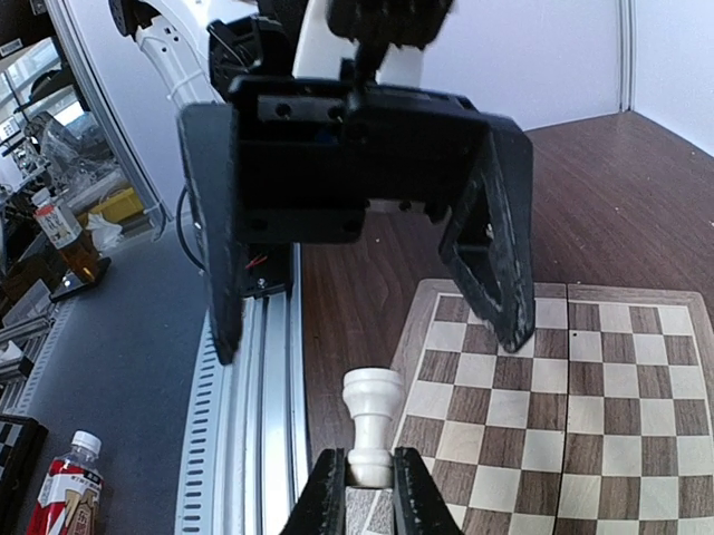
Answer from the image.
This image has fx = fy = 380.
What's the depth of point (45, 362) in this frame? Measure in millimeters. About 457 mm
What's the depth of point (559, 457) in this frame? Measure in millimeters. About 207 mm
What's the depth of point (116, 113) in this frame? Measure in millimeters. About 545 mm
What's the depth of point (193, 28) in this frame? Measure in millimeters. About 239 mm
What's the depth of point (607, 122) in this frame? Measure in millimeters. About 589 mm
